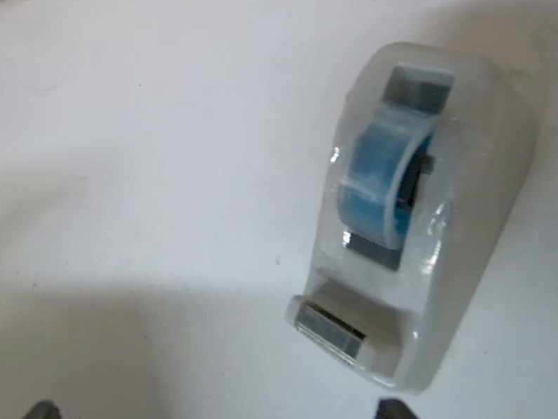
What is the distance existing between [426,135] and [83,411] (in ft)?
0.840

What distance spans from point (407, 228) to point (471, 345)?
54mm

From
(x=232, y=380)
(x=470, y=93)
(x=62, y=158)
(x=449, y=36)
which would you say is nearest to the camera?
(x=470, y=93)

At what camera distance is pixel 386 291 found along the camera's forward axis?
7.13 inches

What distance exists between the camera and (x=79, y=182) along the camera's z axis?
1.131ft

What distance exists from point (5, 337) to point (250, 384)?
230mm

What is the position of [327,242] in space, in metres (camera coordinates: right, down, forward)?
(0.018, 0.011, 0.194)

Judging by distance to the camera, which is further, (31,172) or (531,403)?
(31,172)

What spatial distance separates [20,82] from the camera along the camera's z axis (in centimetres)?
43.6

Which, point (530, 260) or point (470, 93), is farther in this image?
point (530, 260)

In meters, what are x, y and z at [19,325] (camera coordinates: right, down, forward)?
(-0.199, 0.083, 0.346)

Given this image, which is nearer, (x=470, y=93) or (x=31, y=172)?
(x=470, y=93)

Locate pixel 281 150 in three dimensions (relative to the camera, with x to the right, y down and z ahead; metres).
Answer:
(0.001, -0.031, 0.255)

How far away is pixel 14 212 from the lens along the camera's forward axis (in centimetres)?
38.6

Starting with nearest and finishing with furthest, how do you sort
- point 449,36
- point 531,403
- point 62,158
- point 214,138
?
point 531,403 < point 449,36 < point 214,138 < point 62,158

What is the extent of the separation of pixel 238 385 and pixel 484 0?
0.668ft

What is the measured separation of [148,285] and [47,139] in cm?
18.5

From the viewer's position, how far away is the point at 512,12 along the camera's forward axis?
20.9 centimetres

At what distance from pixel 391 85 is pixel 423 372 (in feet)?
0.323

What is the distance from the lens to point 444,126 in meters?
0.162

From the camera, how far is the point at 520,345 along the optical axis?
0.186 m

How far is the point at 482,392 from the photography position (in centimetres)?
18.9

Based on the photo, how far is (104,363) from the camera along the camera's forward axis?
0.950ft
